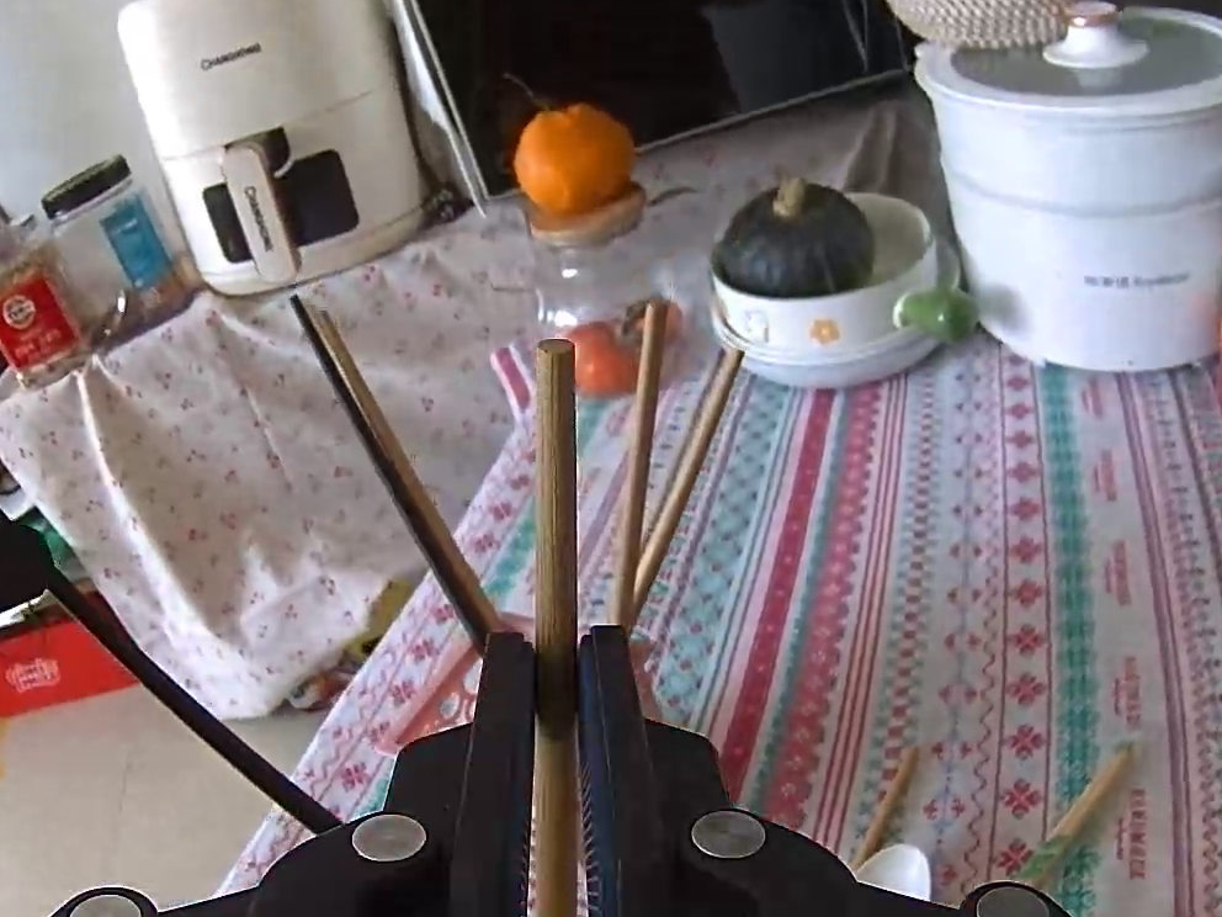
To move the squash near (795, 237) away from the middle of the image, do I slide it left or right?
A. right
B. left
A
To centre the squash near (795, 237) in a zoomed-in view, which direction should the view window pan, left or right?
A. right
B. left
A
